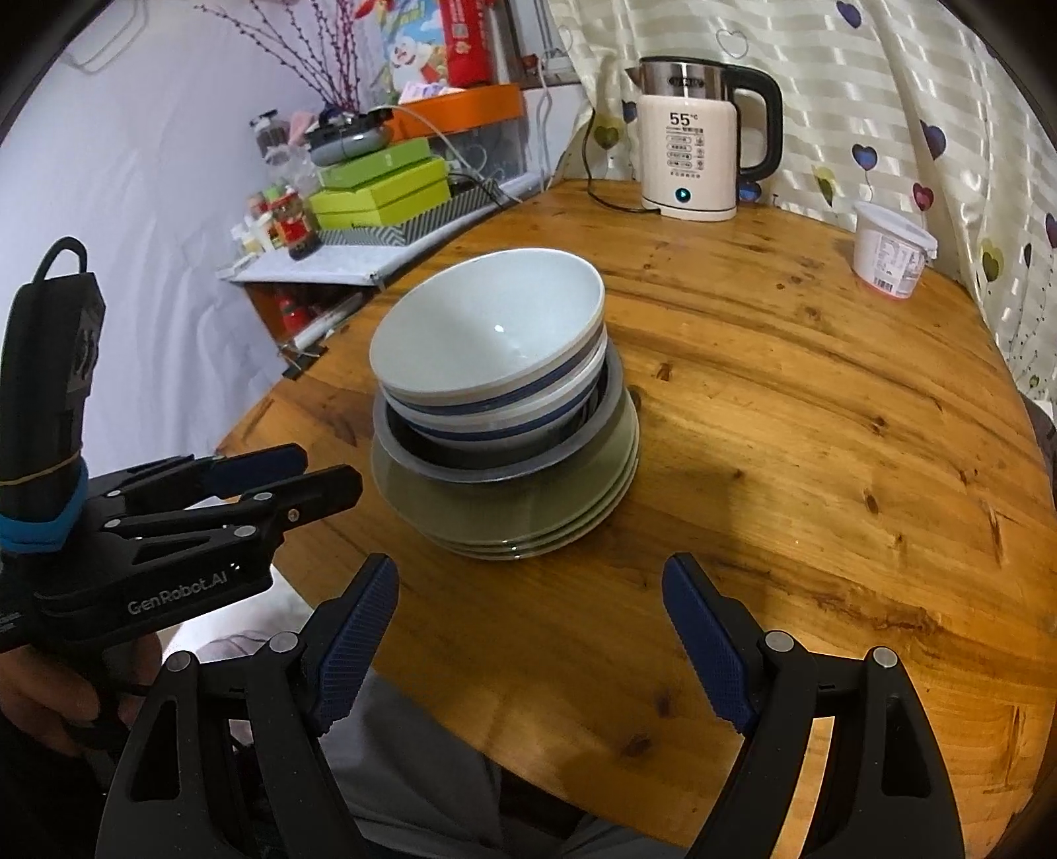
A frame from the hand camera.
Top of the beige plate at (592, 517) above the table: 1.1 inches.
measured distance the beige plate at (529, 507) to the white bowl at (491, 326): 3.8 inches.
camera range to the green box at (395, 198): 20.2 inches.
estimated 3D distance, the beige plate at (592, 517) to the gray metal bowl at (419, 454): 3.3 inches.
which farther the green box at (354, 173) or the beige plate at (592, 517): The green box.
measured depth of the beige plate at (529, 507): 7.3 inches.
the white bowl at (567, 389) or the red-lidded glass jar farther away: The red-lidded glass jar.
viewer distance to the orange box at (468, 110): 20.4 inches.
